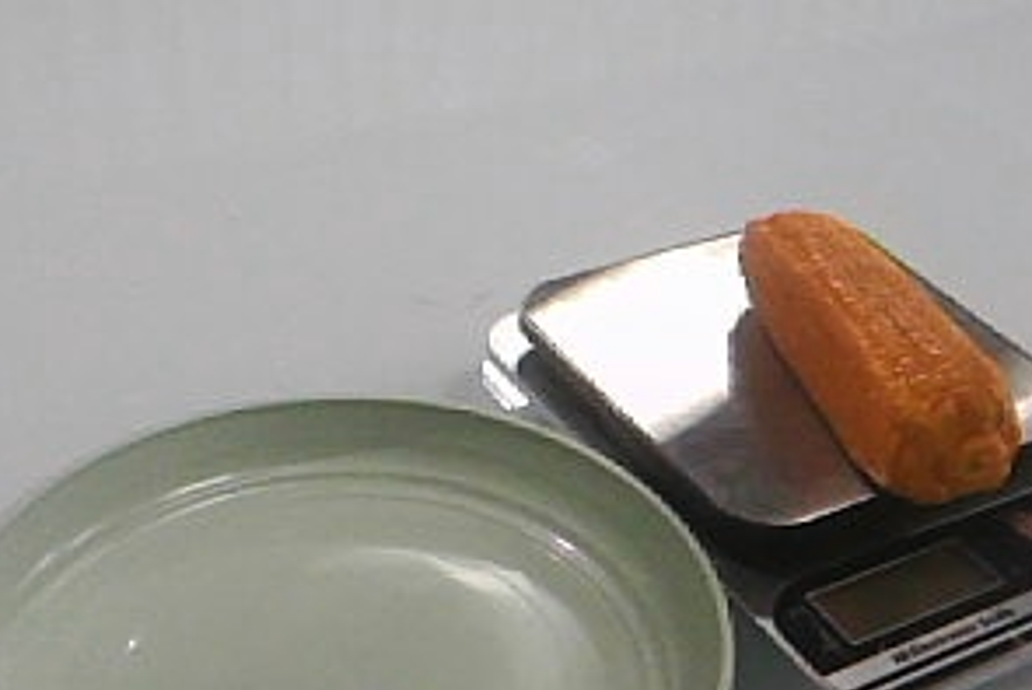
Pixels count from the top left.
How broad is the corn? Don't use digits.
five centimetres
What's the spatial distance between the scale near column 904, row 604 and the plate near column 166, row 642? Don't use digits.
twenty centimetres
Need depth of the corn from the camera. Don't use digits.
forty-six centimetres
